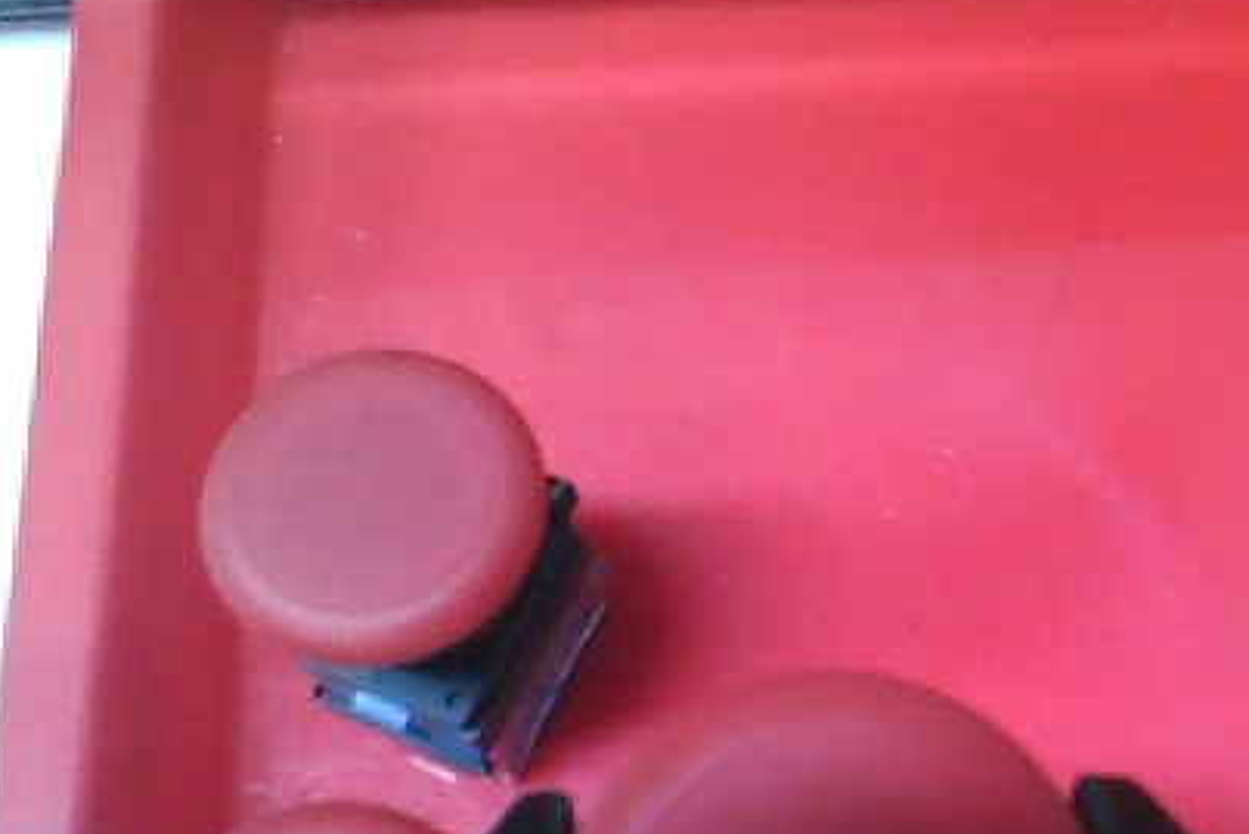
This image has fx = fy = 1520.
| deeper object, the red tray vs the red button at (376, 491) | the red tray |
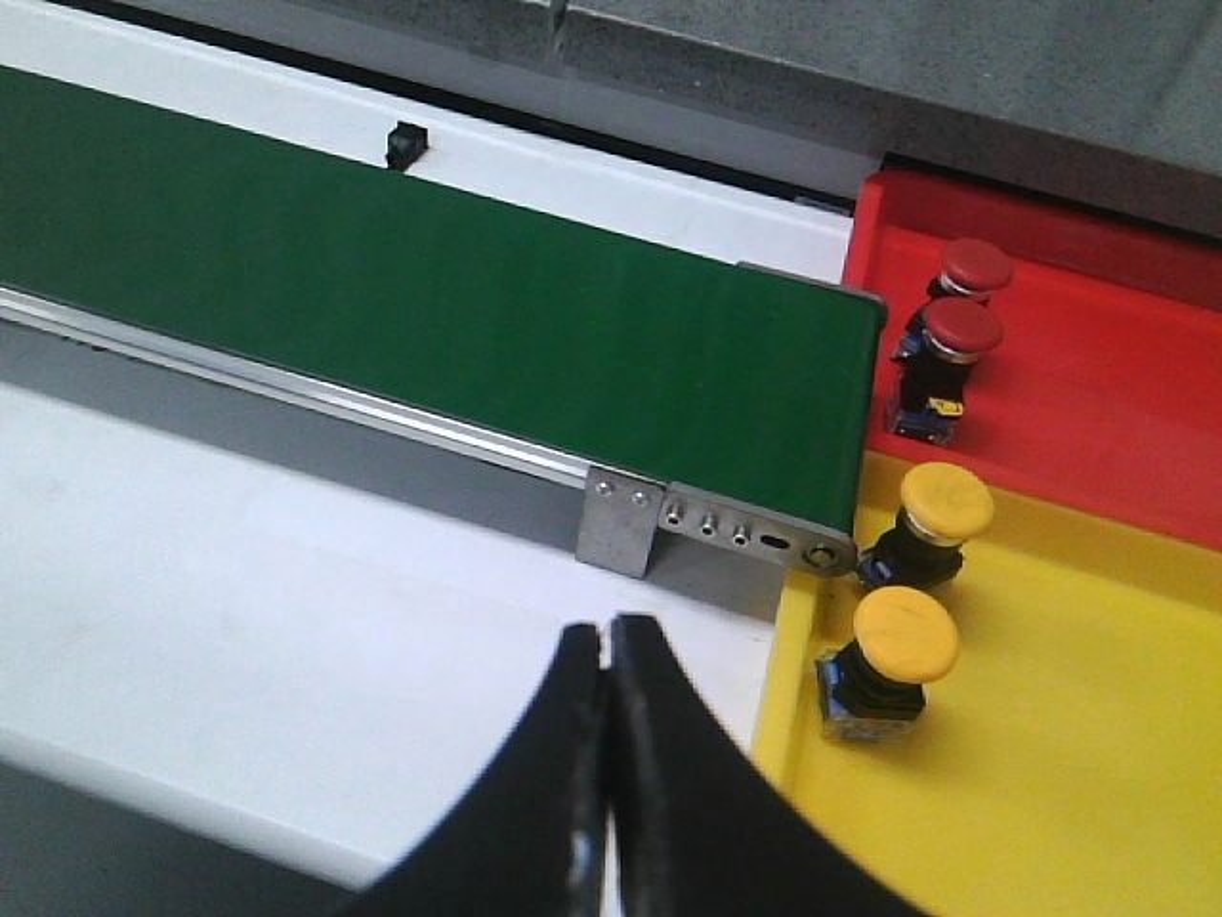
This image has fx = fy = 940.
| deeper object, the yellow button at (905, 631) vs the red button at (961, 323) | the red button |
